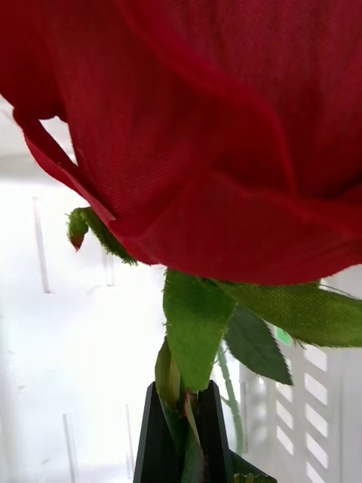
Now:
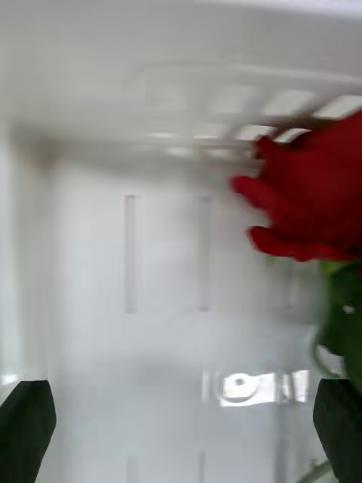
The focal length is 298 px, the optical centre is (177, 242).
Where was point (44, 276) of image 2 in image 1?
out of view
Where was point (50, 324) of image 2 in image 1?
out of view
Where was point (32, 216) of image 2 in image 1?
out of view
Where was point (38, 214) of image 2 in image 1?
out of view
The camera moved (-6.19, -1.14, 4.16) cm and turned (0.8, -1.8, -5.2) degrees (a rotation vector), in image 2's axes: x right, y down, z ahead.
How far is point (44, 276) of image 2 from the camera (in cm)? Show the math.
Match in image 1: out of view, so can't triangulate
Depth: about 18.1 cm
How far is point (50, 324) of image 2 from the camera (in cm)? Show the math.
Match in image 1: out of view, so can't triangulate
Depth: about 18.5 cm
